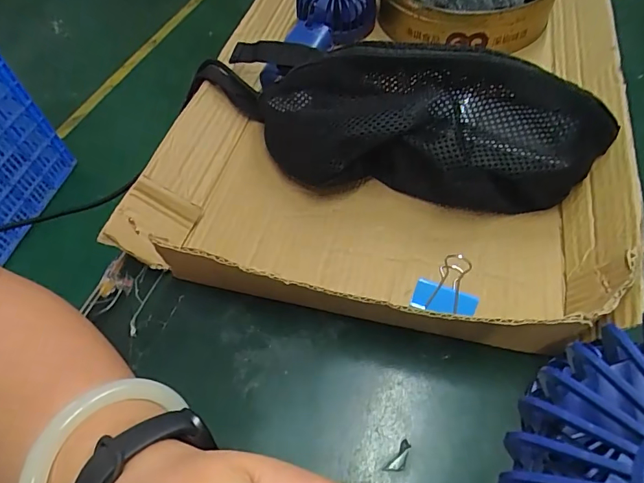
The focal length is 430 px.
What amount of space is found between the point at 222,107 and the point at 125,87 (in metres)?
1.271

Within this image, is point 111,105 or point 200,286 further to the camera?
point 111,105

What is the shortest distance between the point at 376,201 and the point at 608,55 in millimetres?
255

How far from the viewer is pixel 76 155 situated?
53.68 inches

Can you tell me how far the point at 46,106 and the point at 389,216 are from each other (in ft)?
5.426

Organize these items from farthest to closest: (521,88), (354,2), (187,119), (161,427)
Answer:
(354,2) > (187,119) > (521,88) > (161,427)

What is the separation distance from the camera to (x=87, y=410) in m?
0.190

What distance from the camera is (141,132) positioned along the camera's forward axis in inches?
55.25

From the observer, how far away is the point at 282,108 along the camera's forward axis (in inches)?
13.81

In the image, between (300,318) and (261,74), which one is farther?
(261,74)

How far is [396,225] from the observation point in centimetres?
34.1

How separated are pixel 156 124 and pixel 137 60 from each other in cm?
30.0

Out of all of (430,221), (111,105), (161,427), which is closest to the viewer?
(161,427)

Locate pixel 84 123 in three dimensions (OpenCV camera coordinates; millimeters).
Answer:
(-769, -382, 1401)

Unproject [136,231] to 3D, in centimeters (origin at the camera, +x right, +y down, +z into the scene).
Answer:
(-13.7, -0.7, 32.0)

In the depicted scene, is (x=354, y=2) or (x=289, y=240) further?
(x=354, y=2)

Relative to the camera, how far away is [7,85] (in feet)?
3.507

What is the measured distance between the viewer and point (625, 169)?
0.311 m

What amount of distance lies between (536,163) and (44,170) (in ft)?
4.426

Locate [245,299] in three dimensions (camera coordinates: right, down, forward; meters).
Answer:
(-0.056, 0.042, 0.316)

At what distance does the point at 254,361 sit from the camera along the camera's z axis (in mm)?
291

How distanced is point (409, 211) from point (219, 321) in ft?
0.551

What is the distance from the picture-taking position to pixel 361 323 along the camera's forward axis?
298mm
